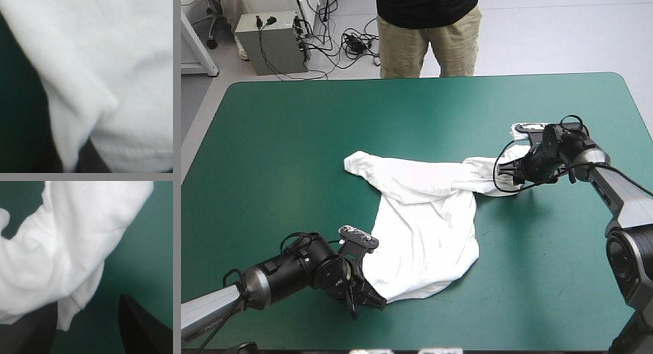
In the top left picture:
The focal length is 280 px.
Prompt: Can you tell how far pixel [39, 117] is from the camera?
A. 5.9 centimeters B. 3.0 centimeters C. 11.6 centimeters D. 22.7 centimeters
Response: C. 11.6 centimeters

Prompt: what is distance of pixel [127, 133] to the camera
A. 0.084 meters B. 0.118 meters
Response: B. 0.118 meters

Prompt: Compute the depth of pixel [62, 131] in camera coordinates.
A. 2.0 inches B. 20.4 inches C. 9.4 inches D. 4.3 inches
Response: D. 4.3 inches

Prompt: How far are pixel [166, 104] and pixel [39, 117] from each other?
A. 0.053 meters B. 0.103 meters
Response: A. 0.053 meters

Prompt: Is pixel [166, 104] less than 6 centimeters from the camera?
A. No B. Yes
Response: A. No

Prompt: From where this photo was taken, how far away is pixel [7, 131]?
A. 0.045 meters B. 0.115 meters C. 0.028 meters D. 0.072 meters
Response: B. 0.115 meters

